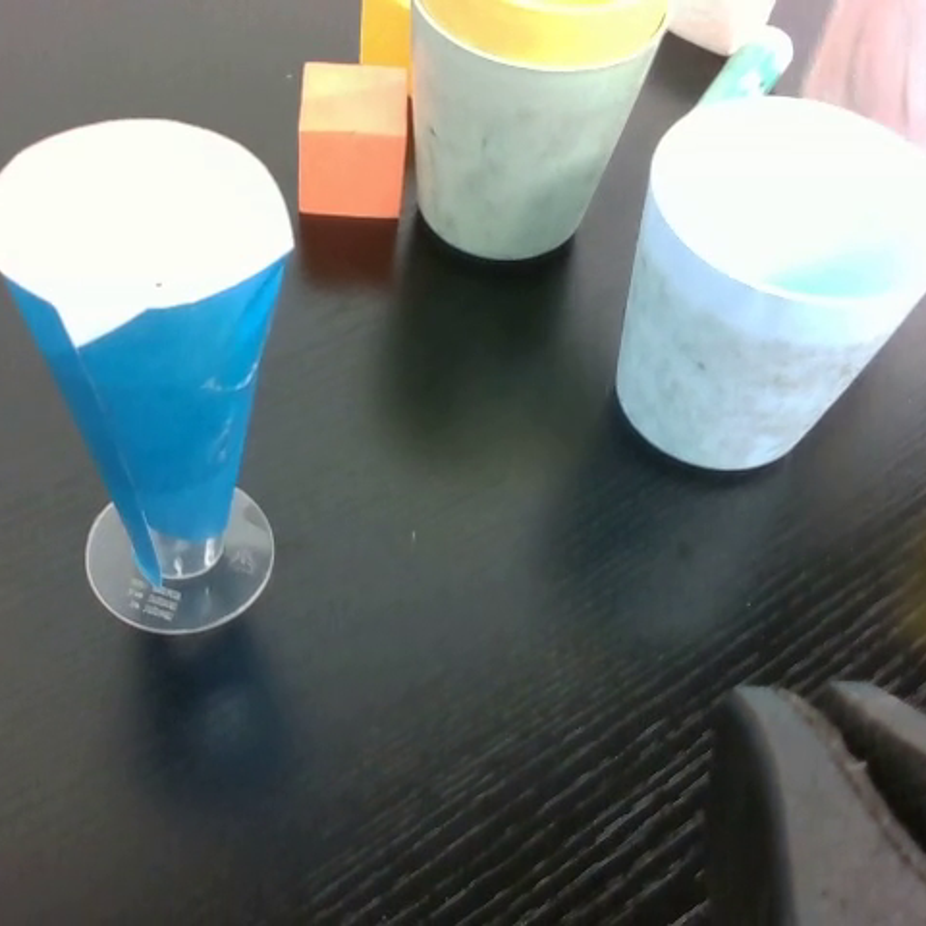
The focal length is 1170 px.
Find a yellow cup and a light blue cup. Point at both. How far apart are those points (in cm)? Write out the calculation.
Yellow cup: pixel (541, 33), depth: about 34.3 cm
Light blue cup: pixel (797, 226), depth: about 35.7 cm
Offset in the image plane: about 9.6 cm
Depth offset = 35.7 - 34.3 = 1.4 cm
Distance = sqrt(offset in the image plane^2 + depth offset^2) = sqrt(9.6^2 + 1.4^2) = 9.7 cm
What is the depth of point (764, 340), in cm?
31.4
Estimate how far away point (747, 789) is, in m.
0.103
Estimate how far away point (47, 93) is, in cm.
48.0
